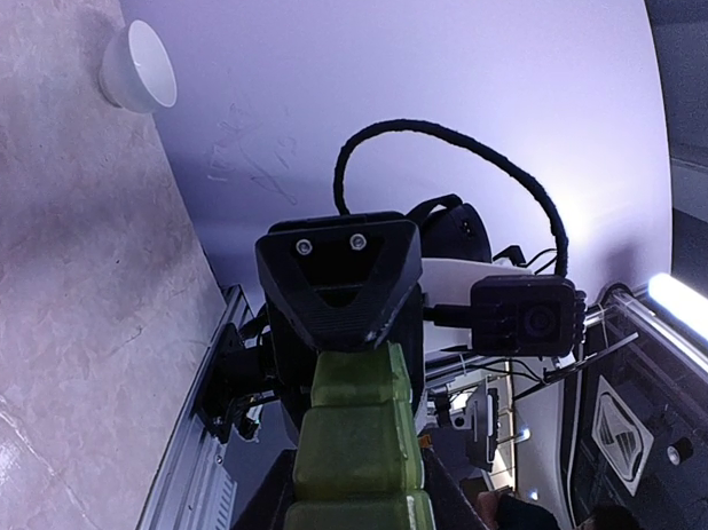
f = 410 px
Is the point at <561, 414> more remote from the camera than the point at <332, 398>? Return JSON.
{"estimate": true}
What is the depth value of the point at <133, 308>? [inches] Roughly is fine. Return JSON.
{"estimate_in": 14}
Give the depth of the point at <529, 18> relative to the camera. [inches] Roughly is fine. Return JSON.
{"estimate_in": 22}
So is the point at <619, 149> further from the camera than 50 inches, would you say? Return JSON.
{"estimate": false}
I wonder if the point at <110, 133> is further away from the camera than the point at <49, 515>. Return JSON.
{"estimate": true}
